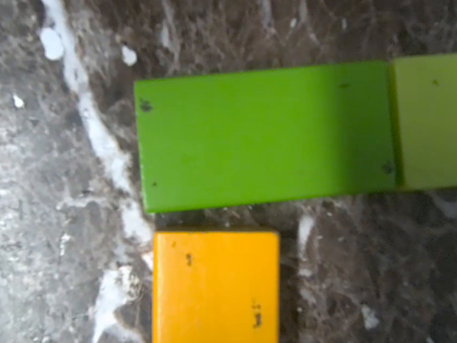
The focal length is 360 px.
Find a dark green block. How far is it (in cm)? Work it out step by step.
Position in the image: (283, 134)
Edge pixels: (139, 147), (390, 125)
Span in the image = sqrt((390 - 139)^2 + (147 - 125)^2) = 252 px
Real span: about 5.9 cm
Depth = focal length * real span / span in the image = 360 * 5.9 / 252 = 8.4 cm
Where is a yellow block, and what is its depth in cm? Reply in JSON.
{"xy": [215, 271], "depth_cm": 8.2}
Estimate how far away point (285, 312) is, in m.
0.099
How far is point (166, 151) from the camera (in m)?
0.083
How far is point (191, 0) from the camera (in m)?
0.098
